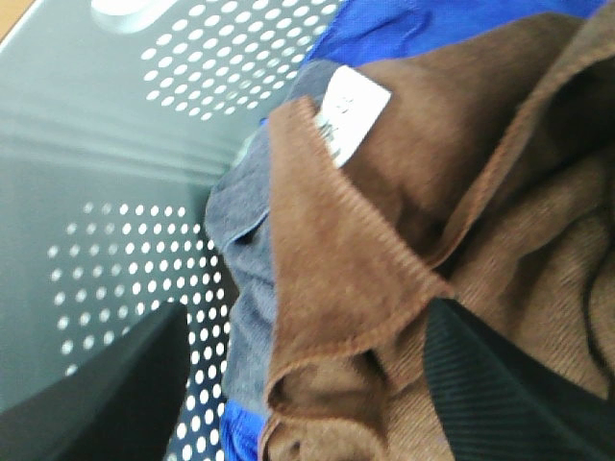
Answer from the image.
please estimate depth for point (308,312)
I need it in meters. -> about 0.161 meters
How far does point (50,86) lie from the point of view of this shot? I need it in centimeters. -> about 20.1 centimeters
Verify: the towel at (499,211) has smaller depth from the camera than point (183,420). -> yep
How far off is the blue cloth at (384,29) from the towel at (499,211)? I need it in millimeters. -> about 129 millimeters
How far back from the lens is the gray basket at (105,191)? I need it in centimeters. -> about 24.1 centimeters
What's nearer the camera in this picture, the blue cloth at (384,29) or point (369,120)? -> point (369,120)
